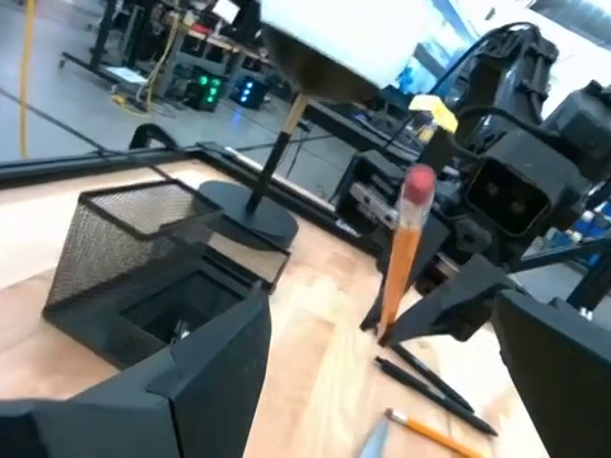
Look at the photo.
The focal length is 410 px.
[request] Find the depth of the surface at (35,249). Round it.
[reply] Close to 36 centimeters.
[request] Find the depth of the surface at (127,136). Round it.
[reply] Close to 331 centimeters.
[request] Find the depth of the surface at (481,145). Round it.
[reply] Close to 33 centimeters.
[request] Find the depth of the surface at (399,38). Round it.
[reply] Close to 47 centimeters.
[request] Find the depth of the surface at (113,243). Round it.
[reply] Close to 27 centimeters.
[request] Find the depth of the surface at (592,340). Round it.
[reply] Close to 7 centimeters.
